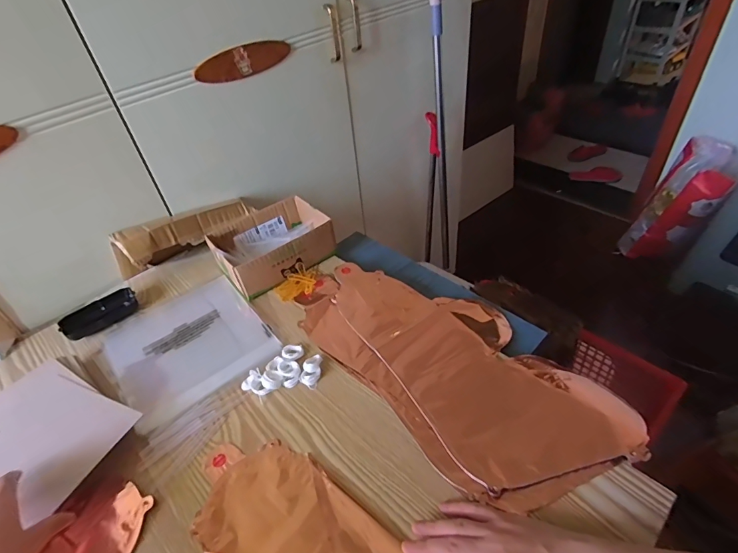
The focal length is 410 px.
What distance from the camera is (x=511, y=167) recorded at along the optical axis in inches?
95.80

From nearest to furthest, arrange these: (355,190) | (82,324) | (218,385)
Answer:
(218,385), (82,324), (355,190)

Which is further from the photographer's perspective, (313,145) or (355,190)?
(355,190)

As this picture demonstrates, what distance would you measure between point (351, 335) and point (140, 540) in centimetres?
32.5

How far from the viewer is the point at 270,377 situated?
1.756ft

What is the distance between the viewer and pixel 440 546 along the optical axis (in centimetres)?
36.6

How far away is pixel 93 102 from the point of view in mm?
620

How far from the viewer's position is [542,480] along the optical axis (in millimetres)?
428

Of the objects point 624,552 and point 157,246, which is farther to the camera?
point 157,246

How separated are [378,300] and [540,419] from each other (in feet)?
0.88

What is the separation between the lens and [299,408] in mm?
516

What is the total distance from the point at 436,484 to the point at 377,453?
0.07 metres

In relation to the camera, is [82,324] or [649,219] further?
[649,219]

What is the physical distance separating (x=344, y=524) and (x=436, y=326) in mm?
280

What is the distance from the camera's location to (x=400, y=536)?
40.2 cm

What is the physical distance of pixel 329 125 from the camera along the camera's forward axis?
3.168ft

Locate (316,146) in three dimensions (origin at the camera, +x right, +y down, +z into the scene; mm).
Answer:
(-126, -311, 982)

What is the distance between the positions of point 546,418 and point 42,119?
783 millimetres

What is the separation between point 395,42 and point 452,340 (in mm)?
849

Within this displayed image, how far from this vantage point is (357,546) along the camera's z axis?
1.296ft

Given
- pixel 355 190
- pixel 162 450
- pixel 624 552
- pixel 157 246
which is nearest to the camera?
pixel 624 552

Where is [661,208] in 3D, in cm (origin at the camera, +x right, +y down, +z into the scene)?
(121.7, -28.4, 171.0)

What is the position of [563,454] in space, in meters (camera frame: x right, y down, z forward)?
(0.213, 0.195, 0.449)
